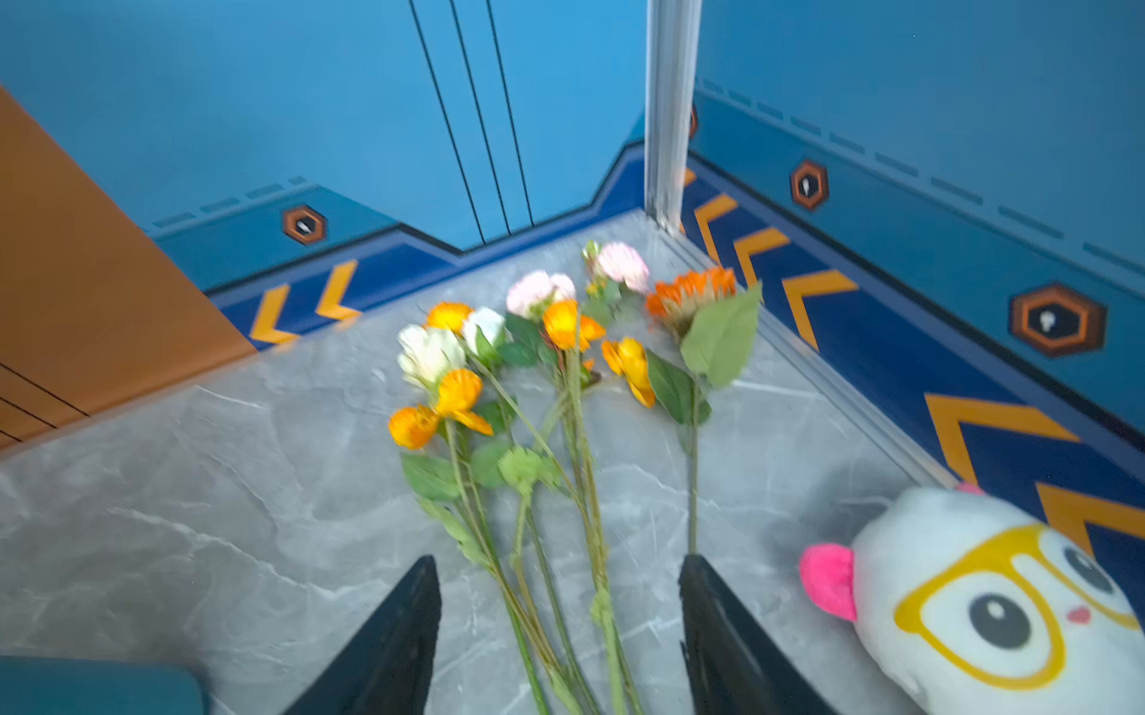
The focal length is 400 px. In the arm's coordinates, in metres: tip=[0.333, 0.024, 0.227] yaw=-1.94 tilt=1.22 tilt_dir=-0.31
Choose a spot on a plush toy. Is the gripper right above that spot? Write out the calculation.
Plush toy: at (992, 619)
Spot straight below the gripper: (609, 675)
Error right in the image ≈ 0.182 m
Error up in the image ≈ 0.010 m
Image right, in the arm's axes = (cos(yaw), sin(yaw)) = (cos(-1.94), sin(-1.94)) = (-0.361, -0.933)
Image up, in the arm's axes = (-sin(yaw), cos(yaw)) = (0.933, -0.361)
Move = error right · image right + error up · image up = 0.182 · (-0.361, -0.933) + 0.010 · (0.933, -0.361) = (-0.056, -0.173) m
Goal = tip + move = (0.333, 0.024) + (-0.056, -0.173) = (0.277, -0.149) m
Length of the move = √((-0.056)² + (-0.173)²) = 0.182 m
Lined up (within 0.02 m)? 0.182 ≥ 0.02, so no
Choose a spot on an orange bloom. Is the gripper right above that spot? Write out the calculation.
Orange bloom: at (562, 311)
Spot straight below the gripper: (609, 675)
Error right in the image ≈ -0.019 m
Error up in the image ≈ 0.265 m
Image right, in the arm's axes = (cos(yaw), sin(yaw)) = (cos(-1.94), sin(-1.94)) = (-0.361, -0.933)
Image up, in the arm's axes = (-sin(yaw), cos(yaw)) = (0.933, -0.361)
Move = error right · image right + error up · image up = -0.019 · (-0.361, -0.933) + 0.265 · (0.933, -0.361) = (0.254, -0.078) m
Goal = tip + move = (0.333, 0.024) + (0.254, -0.078) = (0.587, -0.054) m
Length of the move = √(0.254² + (-0.078)²) = 0.266 m
Lined up (within 0.02 m)? 0.266 ≥ 0.02, so no
